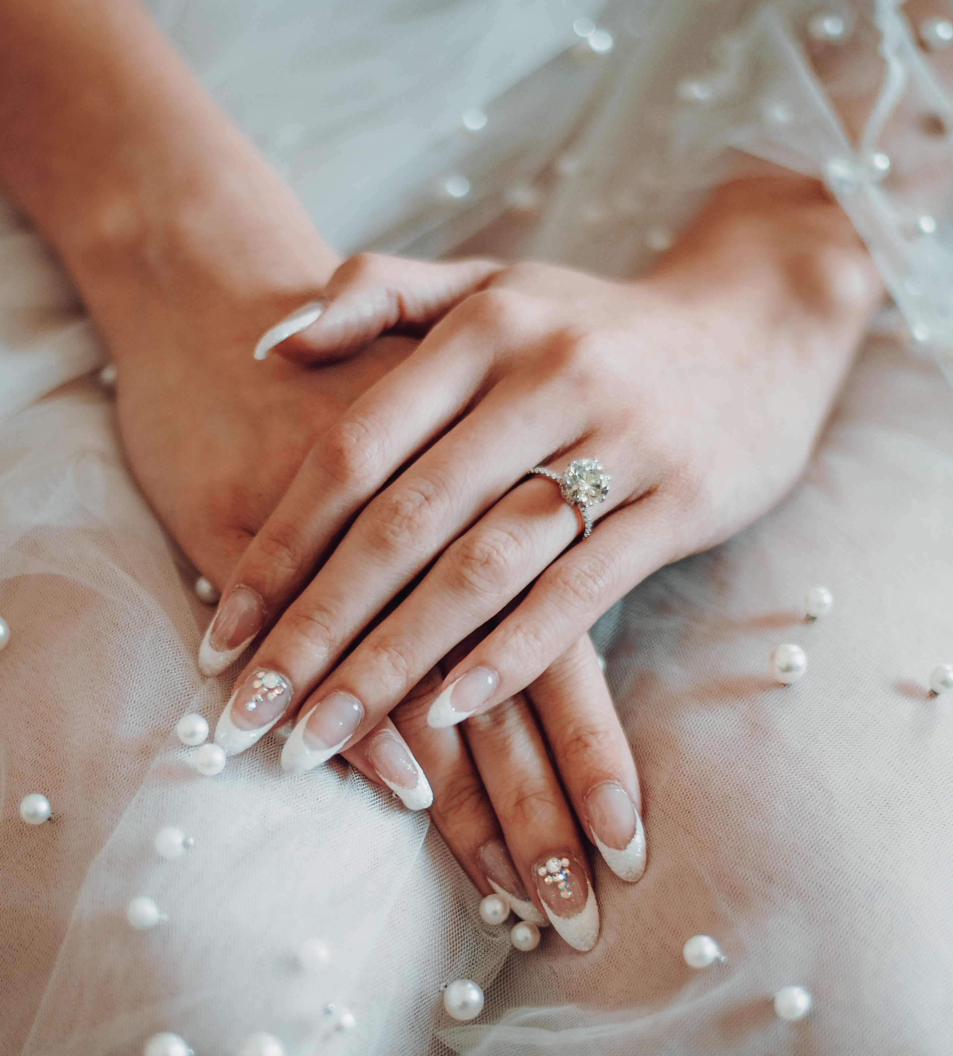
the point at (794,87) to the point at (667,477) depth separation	0.059 m
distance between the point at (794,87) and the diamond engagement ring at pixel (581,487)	0.156 m
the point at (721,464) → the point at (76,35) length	0.220 m
